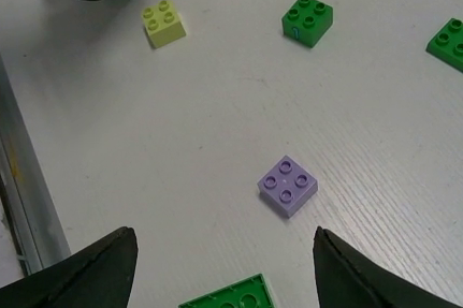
Edge to edge, the lavender brick @ (x=288, y=185) spans 1.4 inches.
The 3D distance between the yellow-green lego @ (x=163, y=27) and the dark green lego @ (x=307, y=19) comes to 5.1 inches.
The real width of the dark green lego @ (x=307, y=19) is roughly 1.5 inches.
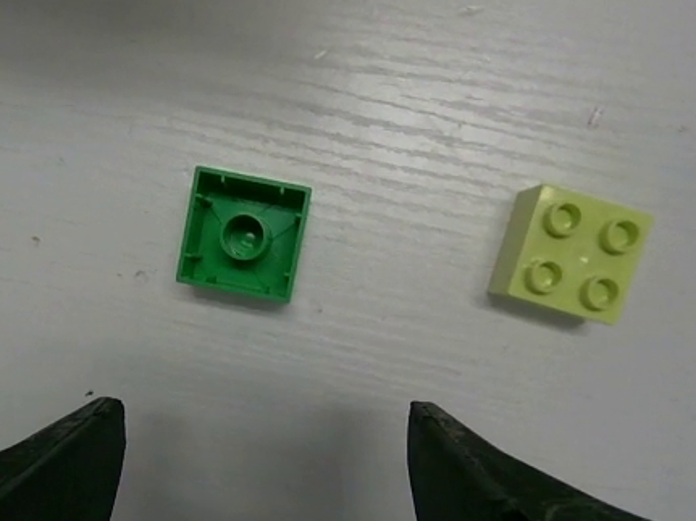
Edge to edge, the green lego @ (x=244, y=225) spans 1.3 inches.
The 3D distance between the yellow-green lego @ (x=572, y=247) and the green lego @ (x=244, y=225) comes to 3.6 inches.
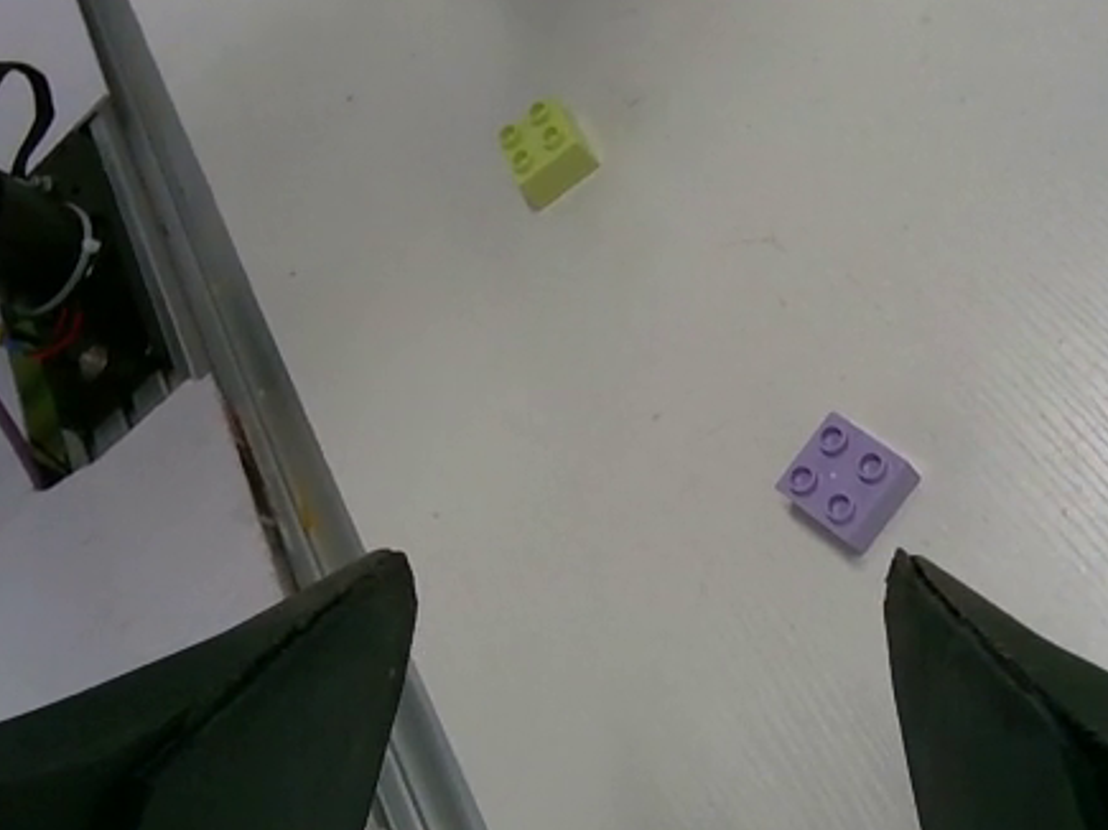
Edge to edge, the pale yellow-green plastic brick @ (x=551, y=159) spans 1.3 inches.
The 3D distance between the small lavender studded brick @ (x=846, y=477) and the pale yellow-green plastic brick @ (x=551, y=159) comes to 7.6 inches.
